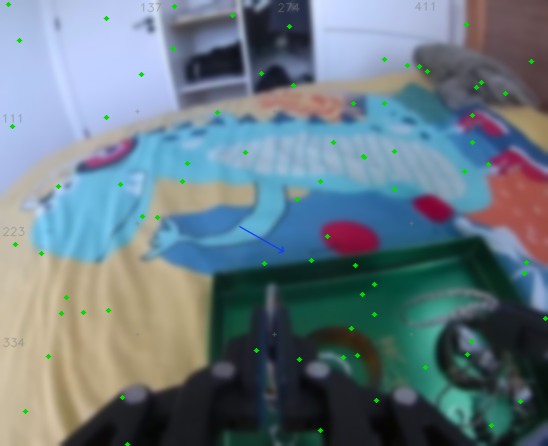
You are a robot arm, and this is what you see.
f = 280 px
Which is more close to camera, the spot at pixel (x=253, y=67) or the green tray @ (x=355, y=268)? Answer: The green tray @ (x=355, y=268).
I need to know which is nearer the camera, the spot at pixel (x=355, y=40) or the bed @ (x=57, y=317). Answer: The bed @ (x=57, y=317).
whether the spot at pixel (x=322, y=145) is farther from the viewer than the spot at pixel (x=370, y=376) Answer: Yes.
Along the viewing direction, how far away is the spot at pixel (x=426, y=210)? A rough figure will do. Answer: 33 cm.
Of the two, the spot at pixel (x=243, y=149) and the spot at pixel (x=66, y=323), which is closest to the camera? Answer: The spot at pixel (x=66, y=323).
